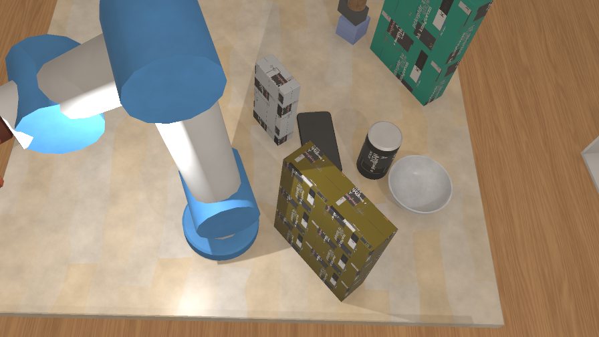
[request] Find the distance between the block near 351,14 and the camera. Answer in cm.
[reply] ~120.6 centimetres
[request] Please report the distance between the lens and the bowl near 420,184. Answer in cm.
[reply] ~109.1 centimetres
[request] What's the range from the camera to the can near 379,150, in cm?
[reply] ~98.9 centimetres
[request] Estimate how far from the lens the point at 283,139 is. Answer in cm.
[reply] ~109.8 centimetres
